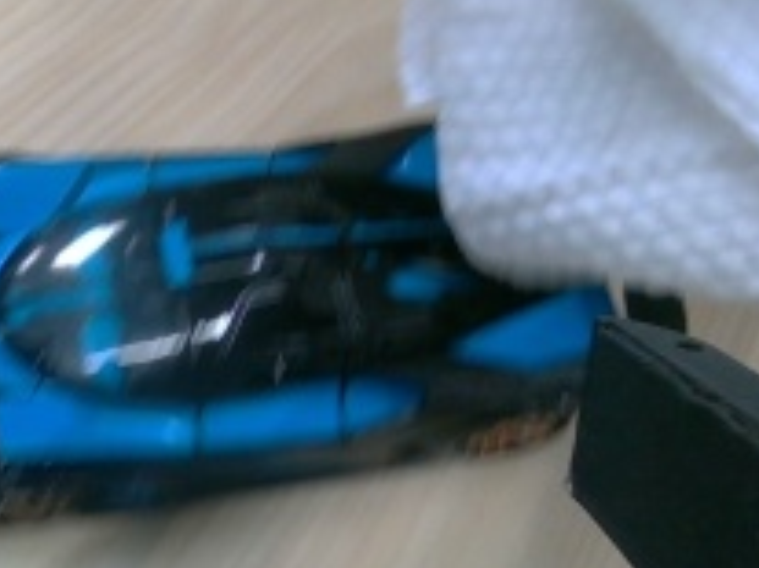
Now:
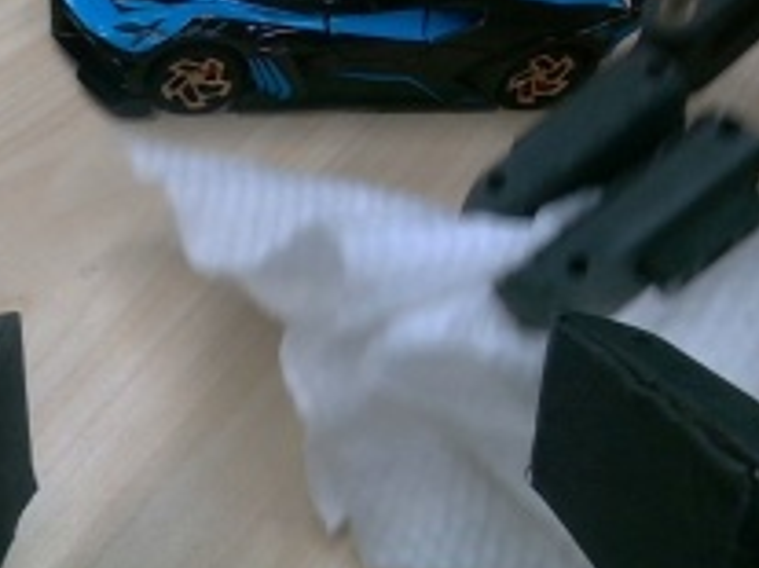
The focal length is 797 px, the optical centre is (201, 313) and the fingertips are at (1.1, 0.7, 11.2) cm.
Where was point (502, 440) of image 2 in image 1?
out of view
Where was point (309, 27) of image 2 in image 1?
[174, 439]
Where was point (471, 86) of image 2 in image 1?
[417, 451]
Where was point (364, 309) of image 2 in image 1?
out of view
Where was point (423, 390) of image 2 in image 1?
out of view
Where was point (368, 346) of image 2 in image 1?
out of view
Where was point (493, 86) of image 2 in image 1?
[448, 444]
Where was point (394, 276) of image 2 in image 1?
out of view
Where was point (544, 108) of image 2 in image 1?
[516, 456]
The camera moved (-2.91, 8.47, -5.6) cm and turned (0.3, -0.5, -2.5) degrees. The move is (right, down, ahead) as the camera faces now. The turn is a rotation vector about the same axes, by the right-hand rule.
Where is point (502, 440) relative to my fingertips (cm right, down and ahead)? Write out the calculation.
Same point in image 1: out of view, so can't triangulate
Depth by eye ≈ 10.7 cm
Right of the camera = (x - centre x) * depth / focal length = (502 - 201) * 10.7 / 797 = 4.0 cm
Down from the camera = (y - centre y) * depth / focal length = (440 - 313) * 10.7 / 797 = 1.7 cm
Offset = (right, down, depth) - fingertips = (4.0, 1.7, 10.7) - (1.1, 0.7, 11.2) = (2.9, 1.0, -0.5) cm
If I closed now, would that point be between the fingertips? maybe
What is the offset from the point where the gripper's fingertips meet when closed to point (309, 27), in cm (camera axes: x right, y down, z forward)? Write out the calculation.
Same point in image 1: (174, 439)
Lens distortion: small
With the camera's turn undone = (174, 439) rotated by (-0.3, 0.5, 2.5) degrees = (175, 442)
Shift in y = 442 - 27 = 415 px
Pixels from centre = 442 - 313 = 129 px
Depth = (focal length * move down - pixels from centre * move ahead) / shift = (797 * 8.47 - 129 * (-5.6)) / 415 = (6750.59 - (-722.4)) / 415 = 7472.99 / 415 = 18.0 cm
Right of the camera = (x - centre x) * depth / focal length = (309 - 201) * 18.0 / 797 = 2.4 cm
Down from the camera = (y - centre y) * depth / focal length = (27 - 313) * 18.0 / 797 = -6.5 cm
Offset = (right, down, depth) - fingertips = (2.4, -6.5, 18.0) - (1.1, 0.7, 11.2) = (1.3, -7.2, 6.8) cm
If I closed now, would that point be between the fingertips? no
